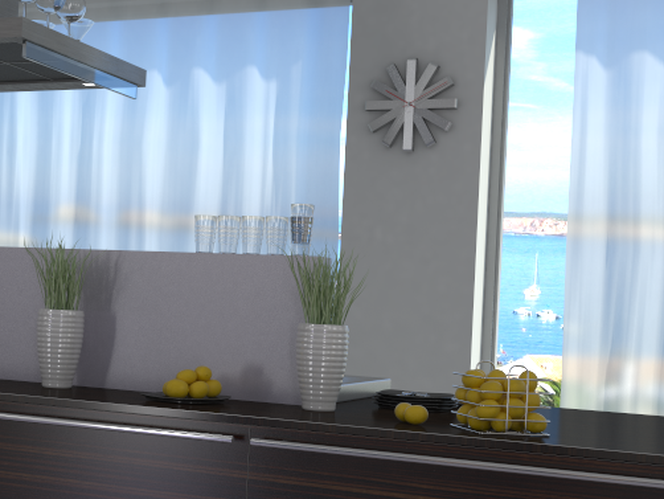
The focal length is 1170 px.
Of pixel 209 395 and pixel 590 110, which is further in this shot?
pixel 590 110

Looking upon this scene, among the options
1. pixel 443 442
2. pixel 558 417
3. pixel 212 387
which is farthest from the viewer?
pixel 558 417

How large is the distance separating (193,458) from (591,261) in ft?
11.6

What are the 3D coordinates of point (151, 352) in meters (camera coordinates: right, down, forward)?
(-0.57, 0.33, 3.67)

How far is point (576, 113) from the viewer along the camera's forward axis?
6.27 m

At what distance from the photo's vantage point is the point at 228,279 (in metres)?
3.60

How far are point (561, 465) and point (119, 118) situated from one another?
4.85 meters

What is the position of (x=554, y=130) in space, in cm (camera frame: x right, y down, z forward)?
(118, -64, 647)

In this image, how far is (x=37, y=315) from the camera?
12.5 ft

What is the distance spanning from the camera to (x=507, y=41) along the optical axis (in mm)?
6575

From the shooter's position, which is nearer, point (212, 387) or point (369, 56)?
point (212, 387)

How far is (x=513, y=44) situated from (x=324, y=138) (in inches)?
45.0

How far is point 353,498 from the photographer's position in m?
2.93

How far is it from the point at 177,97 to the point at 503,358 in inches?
95.5

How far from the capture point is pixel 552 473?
8.98 ft

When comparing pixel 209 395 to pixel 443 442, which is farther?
pixel 209 395

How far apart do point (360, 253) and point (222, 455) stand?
138 inches

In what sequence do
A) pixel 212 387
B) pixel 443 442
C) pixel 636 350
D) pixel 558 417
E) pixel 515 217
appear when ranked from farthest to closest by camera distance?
pixel 515 217 → pixel 636 350 → pixel 558 417 → pixel 212 387 → pixel 443 442

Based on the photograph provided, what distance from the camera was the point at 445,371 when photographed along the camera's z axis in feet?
20.6

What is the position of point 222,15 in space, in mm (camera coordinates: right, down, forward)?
(-642, -1372, 6894)

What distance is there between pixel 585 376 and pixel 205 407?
3328 mm

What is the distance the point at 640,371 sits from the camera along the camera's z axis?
19.9 feet

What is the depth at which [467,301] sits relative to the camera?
6.28 m
